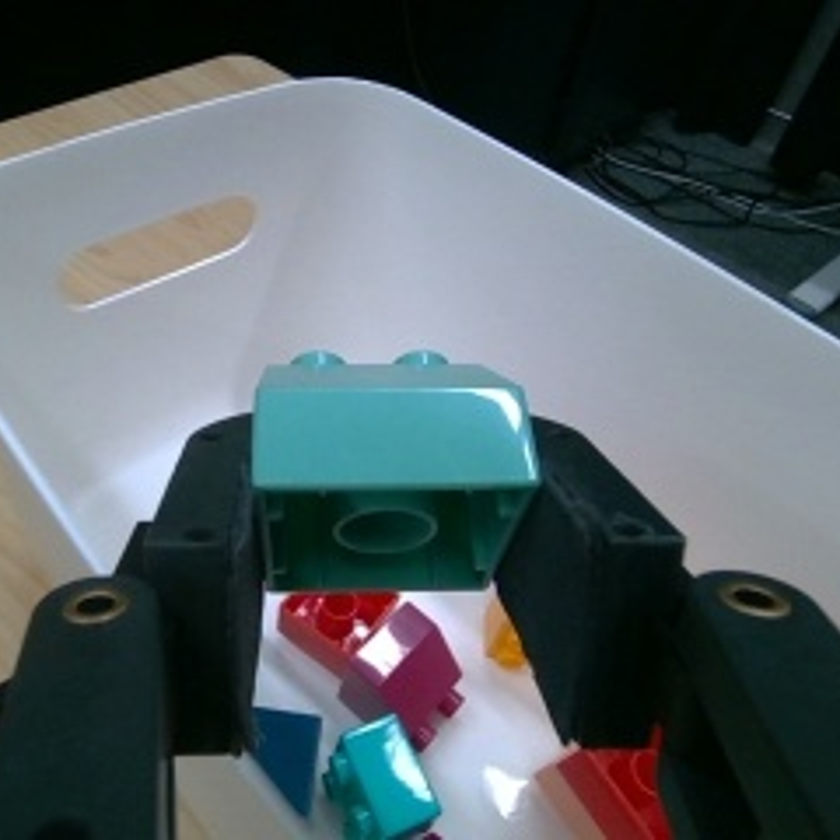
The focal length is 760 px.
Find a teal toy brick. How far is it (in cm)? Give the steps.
Position in the image: (393, 446)
Edges: (253, 470), (537, 470)
Apparent span = 537 − 253 = 284 px
True span ≈ 3.2 cm
Distance = focal length × true span ÷ apparent span = 760 × 3.2 ÷ 284 = 8.6 cm
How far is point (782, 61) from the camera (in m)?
1.84
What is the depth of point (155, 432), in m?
0.33
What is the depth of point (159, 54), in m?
1.06
